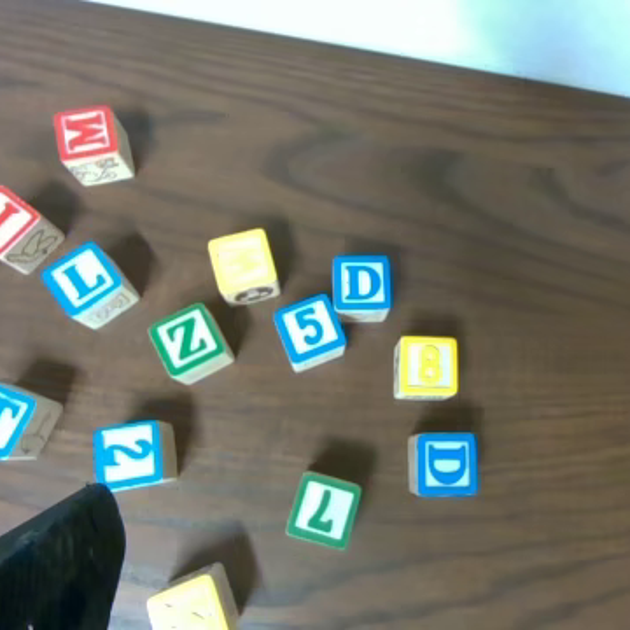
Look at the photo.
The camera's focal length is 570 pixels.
Hit the block at (6, 226) sideways toward the nearest side edge of the frame. Which way is that, right or left? Left.
From the camera's viewpoint, should the block at (6, 226) be moved right or left to close the sideways gap to the green-edged cube at (321, 522)? Right.
If the image were displayed upside down on a monitor, which of the block at (6, 226) or the green-edged cube at (321, 522) would a viewer see further down the screen? The block.
